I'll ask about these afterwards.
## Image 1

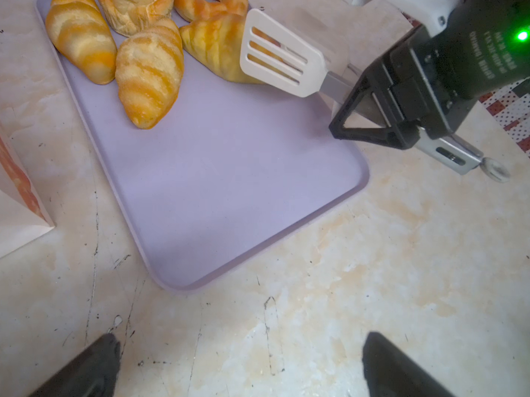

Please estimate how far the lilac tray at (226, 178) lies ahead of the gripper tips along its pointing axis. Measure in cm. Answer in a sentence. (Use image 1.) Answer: It's 18.7 cm.
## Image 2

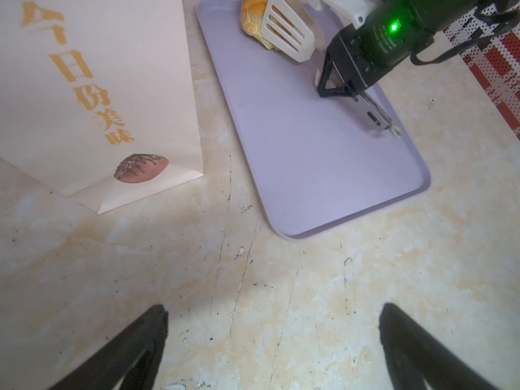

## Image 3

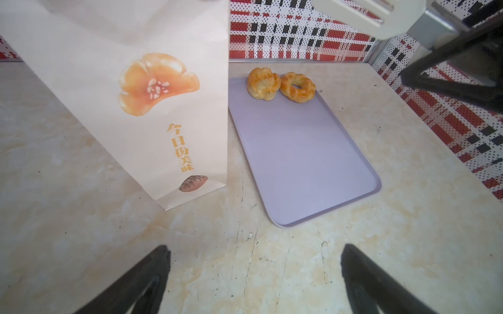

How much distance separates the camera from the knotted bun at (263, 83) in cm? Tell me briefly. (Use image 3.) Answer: Approximately 43.2 cm.
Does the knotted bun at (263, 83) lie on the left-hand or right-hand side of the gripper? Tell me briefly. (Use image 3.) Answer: Should be right.
